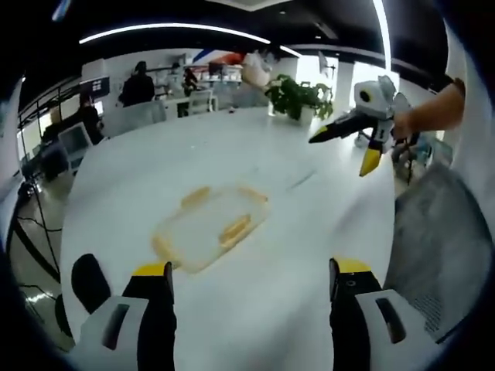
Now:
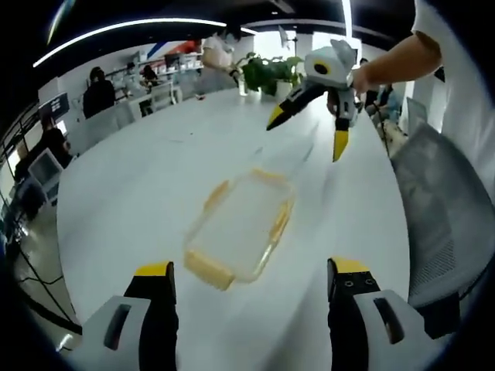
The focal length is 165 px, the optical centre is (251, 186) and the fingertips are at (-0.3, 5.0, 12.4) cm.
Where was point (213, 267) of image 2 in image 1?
[169, 253]
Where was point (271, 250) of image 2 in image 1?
[221, 253]
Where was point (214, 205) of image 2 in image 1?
[193, 205]
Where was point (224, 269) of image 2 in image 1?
[176, 257]
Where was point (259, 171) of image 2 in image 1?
[246, 186]
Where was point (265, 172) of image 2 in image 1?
[251, 189]
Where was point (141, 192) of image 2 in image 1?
[147, 182]
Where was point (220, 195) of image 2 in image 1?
[202, 197]
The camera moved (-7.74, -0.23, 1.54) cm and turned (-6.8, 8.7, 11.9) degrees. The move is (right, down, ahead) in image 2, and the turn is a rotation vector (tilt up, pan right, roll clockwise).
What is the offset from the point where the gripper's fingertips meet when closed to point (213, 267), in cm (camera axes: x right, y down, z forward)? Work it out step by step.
Match in image 1: (169, 253)
Lens distortion: too large to triangulate
Depth: about 16.6 cm
Right of the camera: about -4.3 cm
Down from the camera: about 9.2 cm
From the fingertips = (right, down, depth) - fingertips = (-4.3, 9.2, 16.6) - (-0.3, 5.0, 12.4) = (-4.0, 4.2, 4.2) cm
Would closing now pinch that exact spot? no
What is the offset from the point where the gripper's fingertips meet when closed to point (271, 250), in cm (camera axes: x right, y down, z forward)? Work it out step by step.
Match in image 1: (221, 253)
Lens distortion: small
Without the rotation = (221, 253) rotated by (6.8, -8.7, -11.9) degrees = (209, 240)
Disparity in x = 209 - 271 = -62 px
Pixels from centre = 209 - 251 = -42 px
Depth = (focal length * move right - pixels from centre * move ahead) / disparity = (165 * (-7.74) - (-42) * 1.54) / (-62) = (-1277.1 - (-64.68)) / (-62) = -1212.42 / (-62) = 19.6 cm
Right of the camera: about 2.5 cm
Down from the camera: about 8.1 cm
From the fingertips = (right, down, depth) - fingertips = (2.5, 8.1, 19.6) - (-0.3, 5.0, 12.4) = (2.8, 3.1, 7.2) cm
Would closing now pinch that exact spot? no
